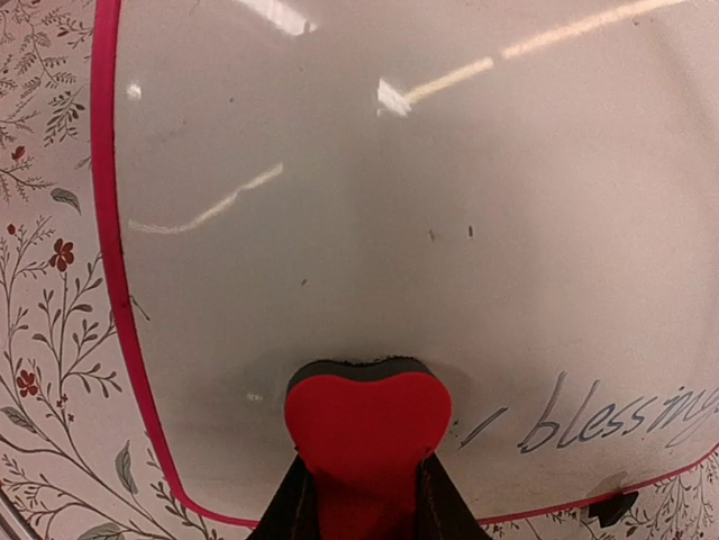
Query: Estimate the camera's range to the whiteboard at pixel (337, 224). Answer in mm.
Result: 79
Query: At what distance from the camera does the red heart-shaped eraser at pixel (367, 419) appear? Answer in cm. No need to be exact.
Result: 8
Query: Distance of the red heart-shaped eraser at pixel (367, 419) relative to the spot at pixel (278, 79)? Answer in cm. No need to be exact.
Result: 7
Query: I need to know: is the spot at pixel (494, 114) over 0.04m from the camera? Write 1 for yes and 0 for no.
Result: 1
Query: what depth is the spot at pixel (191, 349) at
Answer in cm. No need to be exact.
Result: 9
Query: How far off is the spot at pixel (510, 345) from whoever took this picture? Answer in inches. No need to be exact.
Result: 4
